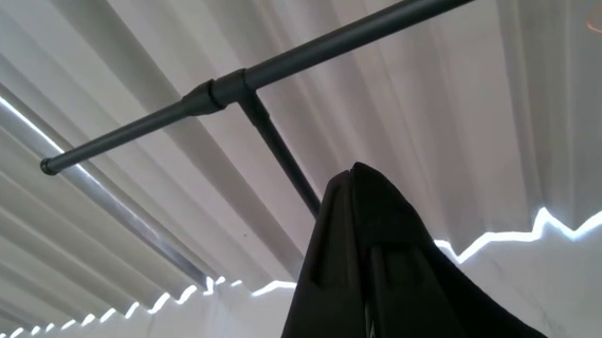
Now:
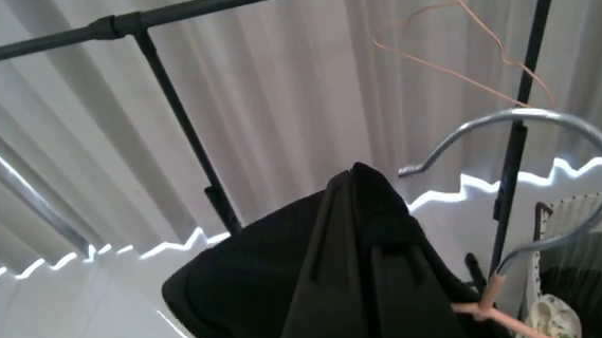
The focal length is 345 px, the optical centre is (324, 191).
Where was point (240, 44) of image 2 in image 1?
[348, 60]
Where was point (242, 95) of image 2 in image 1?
[352, 118]
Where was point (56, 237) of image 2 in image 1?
[176, 272]
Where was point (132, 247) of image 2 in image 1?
[242, 282]
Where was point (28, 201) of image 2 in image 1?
[149, 243]
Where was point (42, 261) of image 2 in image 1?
[168, 296]
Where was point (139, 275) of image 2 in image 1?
[255, 311]
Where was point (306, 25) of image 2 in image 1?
[431, 21]
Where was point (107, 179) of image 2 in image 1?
[216, 219]
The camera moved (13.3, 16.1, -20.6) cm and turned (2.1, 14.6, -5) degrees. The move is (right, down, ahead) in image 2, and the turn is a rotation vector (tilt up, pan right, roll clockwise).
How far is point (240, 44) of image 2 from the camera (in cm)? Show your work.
In image 1: (348, 60)
Lens distortion: small
With the camera's turn undone = (348, 60) rotated by (-2.1, -14.6, 5) degrees = (271, 72)
Parallax in x = 271 - 240 = 31 px
Pixels from centre = 271 - 324 = -53 px
Depth = (focal length * move right - pixels from centre * move ahead) / parallax = (345 * 13.3 - (-53) * (-20.6)) / 31 = (4588.5 - 1091.8) / 31 = 3496.7 / 31 = 112.8 cm
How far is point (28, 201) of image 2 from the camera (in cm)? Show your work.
In image 1: (149, 243)
Lens distortion: small
With the camera's turn undone = (149, 243) rotated by (-2.1, -14.6, 5) degrees = (12, 244)
Parallax in y = 244 - 201 = 43 px
Pixels from centre = 244 - 191 = 53 px
Depth = (focal length * move down - pixels from centre * move ahead) / parallax = (345 * 16.1 - 53 * (-20.6)) / 43 = (5554.5 - (-1091.8)) / 43 = 6646.3 / 43 = 154.6 cm
